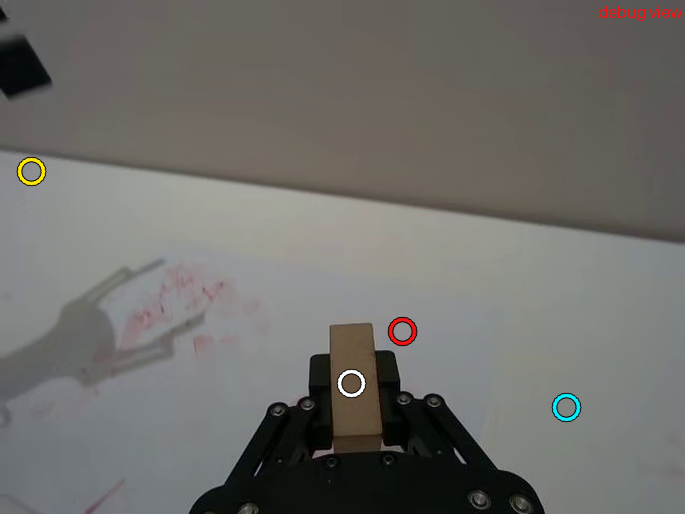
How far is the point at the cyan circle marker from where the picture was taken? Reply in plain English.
The depth of the point at the cyan circle marker is 23.5 centimetres.

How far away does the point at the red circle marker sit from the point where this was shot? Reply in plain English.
The distance between the camera and the point at the red circle marker comes out to 28.2 centimetres.

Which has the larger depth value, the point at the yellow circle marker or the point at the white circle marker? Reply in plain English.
Checking the point at the yellow circle marker against the point at the white circle marker, the farther from the camera turns out to be the point at the yellow circle marker.

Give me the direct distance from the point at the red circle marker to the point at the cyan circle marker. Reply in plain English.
The segment joining the point at the red circle marker and the point at the cyan circle marker has a length of 10.4 centimetres.

